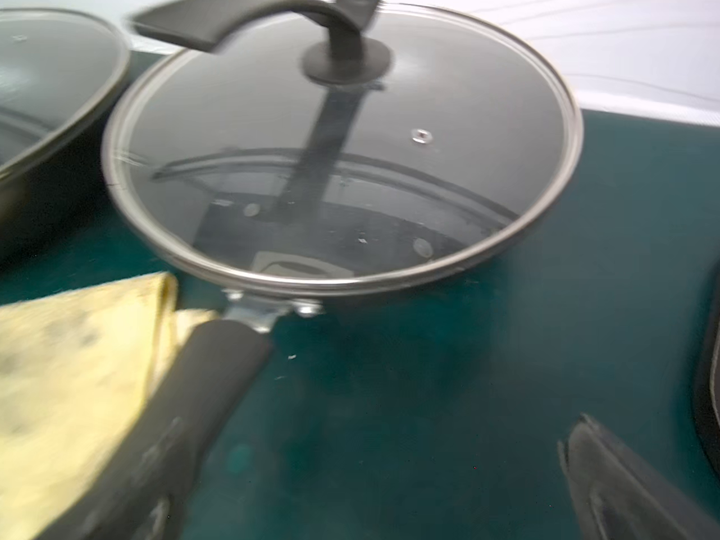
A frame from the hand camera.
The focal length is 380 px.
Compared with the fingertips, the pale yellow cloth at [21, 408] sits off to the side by 19.7 centimeters left.
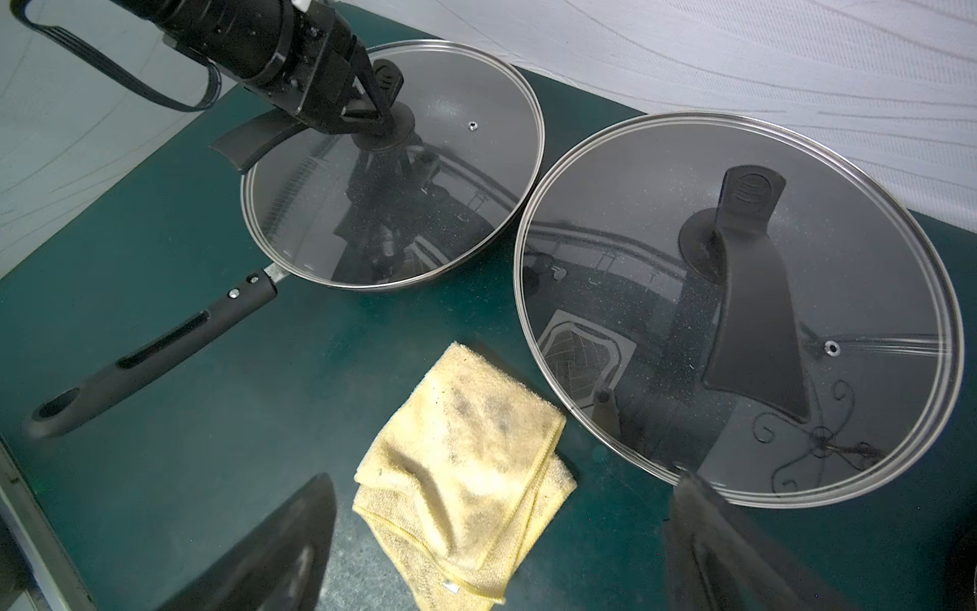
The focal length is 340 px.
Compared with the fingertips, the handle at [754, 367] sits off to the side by 11.8 centimeters right.
